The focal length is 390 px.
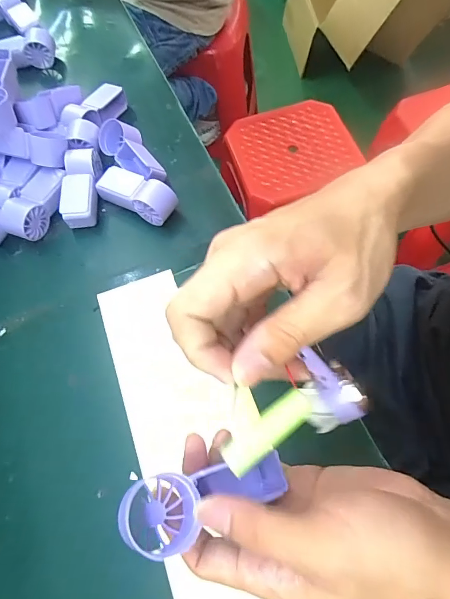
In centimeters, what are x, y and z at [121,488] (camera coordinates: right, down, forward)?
(-8.4, 15.4, 31.9)

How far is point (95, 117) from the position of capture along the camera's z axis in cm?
47.8

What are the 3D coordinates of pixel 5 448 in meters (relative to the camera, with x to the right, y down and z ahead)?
(-0.189, 0.128, 0.338)

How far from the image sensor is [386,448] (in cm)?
42.7

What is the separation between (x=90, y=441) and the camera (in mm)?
338

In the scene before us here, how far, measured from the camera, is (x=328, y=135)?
35.92 inches

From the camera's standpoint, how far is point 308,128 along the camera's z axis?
3.054 ft

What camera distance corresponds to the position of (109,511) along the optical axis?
1.025ft

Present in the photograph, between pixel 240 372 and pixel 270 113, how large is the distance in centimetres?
91.2

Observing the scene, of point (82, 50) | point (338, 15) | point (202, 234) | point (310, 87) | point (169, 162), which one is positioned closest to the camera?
point (202, 234)

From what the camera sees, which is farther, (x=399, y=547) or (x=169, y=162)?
(x=169, y=162)

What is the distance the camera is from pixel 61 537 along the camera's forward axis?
1.004ft

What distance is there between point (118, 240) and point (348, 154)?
620 mm

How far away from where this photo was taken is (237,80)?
1236mm

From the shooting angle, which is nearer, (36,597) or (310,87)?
(36,597)

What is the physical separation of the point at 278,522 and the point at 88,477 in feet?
0.67

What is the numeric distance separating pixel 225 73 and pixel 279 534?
124.8cm

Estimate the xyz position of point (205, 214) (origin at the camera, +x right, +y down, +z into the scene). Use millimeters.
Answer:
(-22, -97, 444)

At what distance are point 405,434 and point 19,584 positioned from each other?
0.38 meters

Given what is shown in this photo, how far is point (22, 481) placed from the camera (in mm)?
326

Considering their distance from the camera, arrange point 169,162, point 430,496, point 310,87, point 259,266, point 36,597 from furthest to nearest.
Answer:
point 310,87
point 169,162
point 36,597
point 430,496
point 259,266

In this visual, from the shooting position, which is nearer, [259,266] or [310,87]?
[259,266]

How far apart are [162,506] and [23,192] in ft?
1.19
